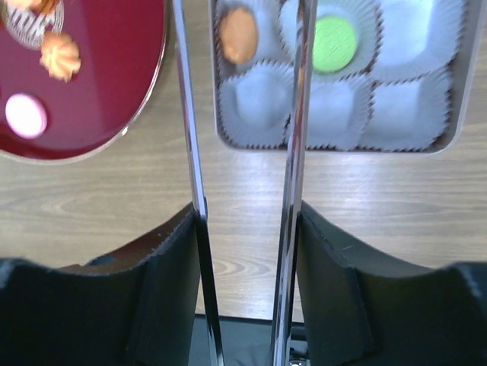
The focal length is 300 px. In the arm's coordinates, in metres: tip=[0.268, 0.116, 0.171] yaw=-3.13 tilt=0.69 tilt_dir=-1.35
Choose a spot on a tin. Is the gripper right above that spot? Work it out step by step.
Tin: at (335, 147)
Going straight down, the gripper lands at: (274, 167)
Offset right in the image ≈ 0.056 m
Offset up in the image ≈ 0.024 m
Image right, in the arm's axes = (cos(yaw), sin(yaw)) = (cos(-3.13), sin(-3.13)) = (-1.000, -0.012)
Image up, in the arm's axes = (-sin(yaw), cos(yaw)) = (0.012, -1.000)
Move = offset right × image right + offset up × image up = 0.056 × (-1.000, -0.012) + 0.024 × (0.012, -1.000) = (-0.056, -0.025) m
Goal = tip + move = (0.268, 0.116) + (-0.056, -0.025) = (0.212, 0.091) m
Length of the move = √((-0.056)² + (-0.025)²) = 0.061 m
Lined up (within 0.02 m)? 0.061 ≥ 0.02, so no
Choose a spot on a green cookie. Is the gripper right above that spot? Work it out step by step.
Green cookie: at (335, 43)
Going straight down, the gripper lands at: (274, 167)
Offset right in the image ≈ 0.053 m
Offset up in the image ≈ 0.109 m
Image right, in the arm's axes = (cos(yaw), sin(yaw)) = (cos(-3.13), sin(-3.13)) = (-1.000, -0.012)
Image up, in the arm's axes = (-sin(yaw), cos(yaw)) = (0.012, -1.000)
Move = offset right × image right + offset up × image up = 0.053 × (-1.000, -0.012) + 0.109 × (0.012, -1.000) = (-0.052, -0.110) m
Goal = tip + move = (0.268, 0.116) + (-0.052, -0.110) = (0.216, 0.006) m
Length of the move = √((-0.052)² + (-0.110)²) = 0.122 m
Lined up (within 0.02 m)? 0.122 ≥ 0.02, so no
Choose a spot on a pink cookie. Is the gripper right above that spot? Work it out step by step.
Pink cookie: at (25, 114)
Going straight down, the gripper lands at: (274, 167)
Offset right in the image ≈ -0.273 m
Offset up in the image ≈ 0.057 m
Image right, in the arm's axes = (cos(yaw), sin(yaw)) = (cos(-3.13), sin(-3.13)) = (-1.000, -0.012)
Image up, in the arm's axes = (-sin(yaw), cos(yaw)) = (0.012, -1.000)
Move = offset right × image right + offset up × image up = -0.273 × (-1.000, -0.012) + 0.057 × (0.012, -1.000) = (0.274, -0.054) m
Goal = tip + move = (0.268, 0.116) + (0.274, -0.054) = (0.542, 0.062) m
Length of the move = √(0.274² + (-0.054)²) = 0.279 m
Lined up (within 0.02 m)? 0.279 ≥ 0.02, so no
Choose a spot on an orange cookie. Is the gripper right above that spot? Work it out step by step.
Orange cookie: at (238, 34)
Going straight down, the gripper lands at: (274, 167)
Offset right in the image ≈ -0.027 m
Offset up in the image ≈ 0.117 m
Image right, in the arm's axes = (cos(yaw), sin(yaw)) = (cos(-3.13), sin(-3.13)) = (-1.000, -0.012)
Image up, in the arm's axes = (-sin(yaw), cos(yaw)) = (0.012, -1.000)
Move = offset right × image right + offset up × image up = -0.027 × (-1.000, -0.012) + 0.117 × (0.012, -1.000) = (0.028, -0.117) m
Goal = tip + move = (0.268, 0.116) + (0.028, -0.117) = (0.296, -0.001) m
Length of the move = √(0.028² + (-0.117)²) = 0.120 m
Lined up (within 0.02 m)? 0.120 ≥ 0.02, so no
